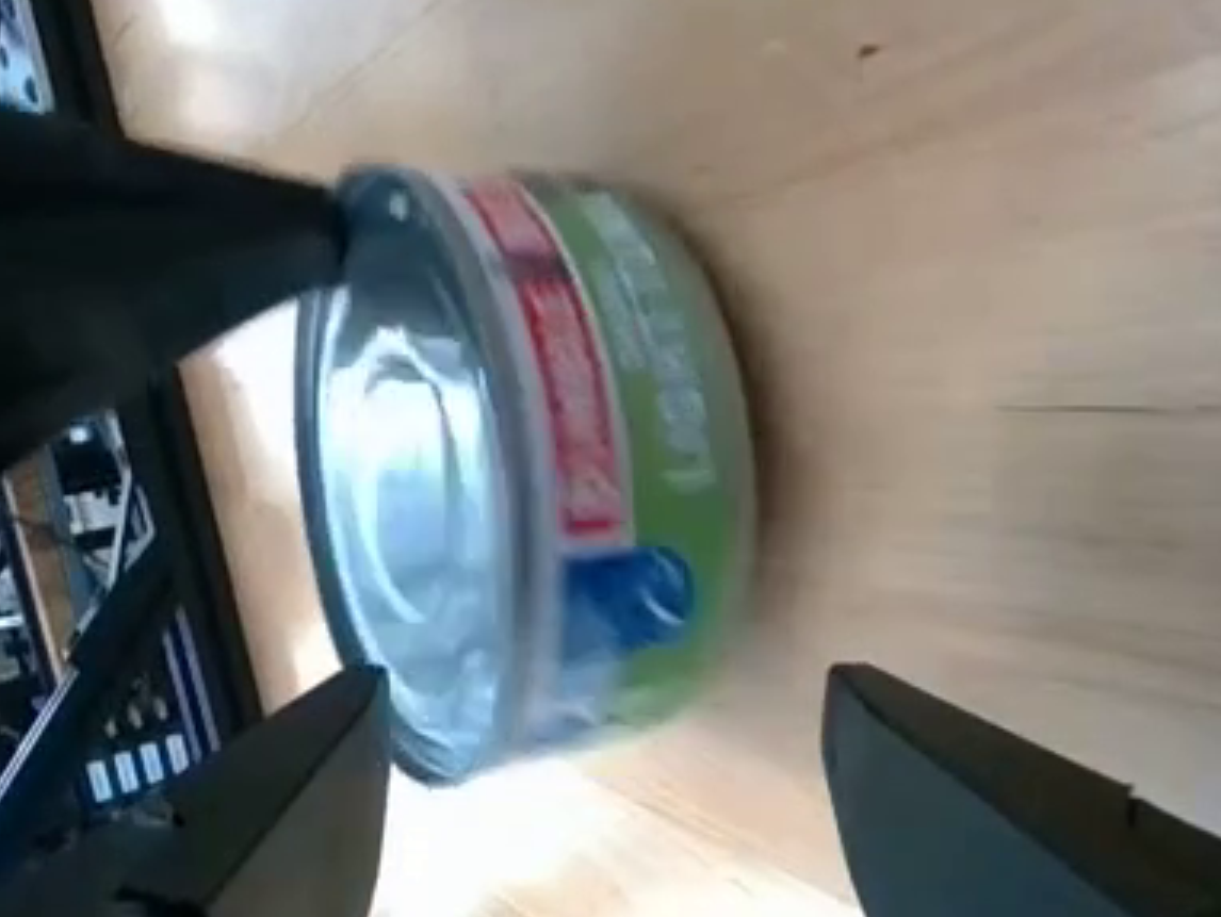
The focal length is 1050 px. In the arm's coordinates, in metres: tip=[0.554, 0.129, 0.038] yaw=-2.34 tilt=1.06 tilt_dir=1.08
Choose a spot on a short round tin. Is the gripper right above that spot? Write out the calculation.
Short round tin: pixel (532, 439)
Going straight down, the gripper lands at: (881, 598)
Error right in the image ≈ -0.024 m
Error up in the image ≈ 0.019 m
Image right, in the arm's axes = (cos(yaw), sin(yaw)) = (cos(-2.34), sin(-2.34)) = (-0.696, -0.718)
Image up, in the arm's axes = (-sin(yaw), cos(yaw)) = (0.718, -0.696)
Move = error right × image right + error up × image up = -0.024 × (-0.696, -0.718) + 0.019 × (0.718, -0.696) = (0.030, 0.004) m
Target = tip + move = (0.554, 0.129) + (0.030, 0.004) = (0.584, 0.133) m
Distance to move = √(0.030² + 0.004²) = 0.030 m
Lined up (within 0.02 m)? 0.030 ≥ 0.02, so no
